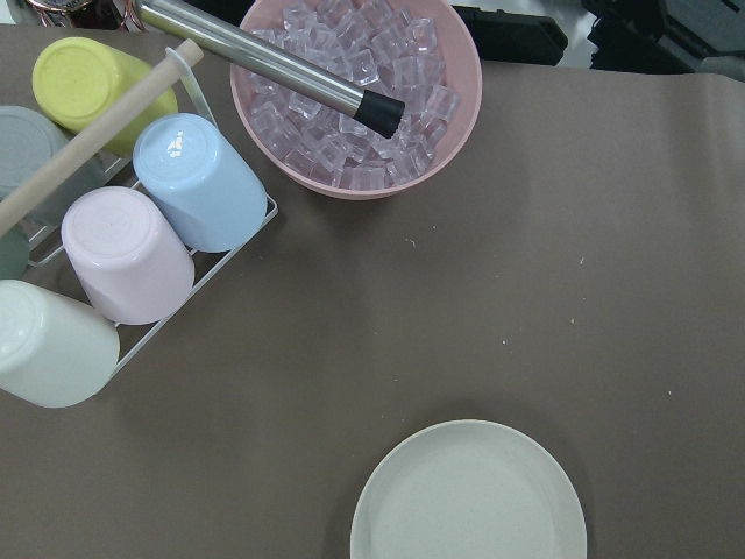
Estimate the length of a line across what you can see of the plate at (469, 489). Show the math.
Real size ≈ 17.9 cm
Edge pixels: (363, 489), (573, 489)
Size in pixels = 573 - 363 = 210 px
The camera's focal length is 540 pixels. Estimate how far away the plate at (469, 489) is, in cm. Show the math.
Distance from the camera = focal length * real size / size in pixels = 540 * 17.9 / 210 = 46.0 cm
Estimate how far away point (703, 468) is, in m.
0.501
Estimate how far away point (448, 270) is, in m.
0.505
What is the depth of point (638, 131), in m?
0.549
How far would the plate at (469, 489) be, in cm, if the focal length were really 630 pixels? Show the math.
Distance from the camera = focal length * real size / size in pixels = 630 * 17.9 / 210 = 53.7 cm
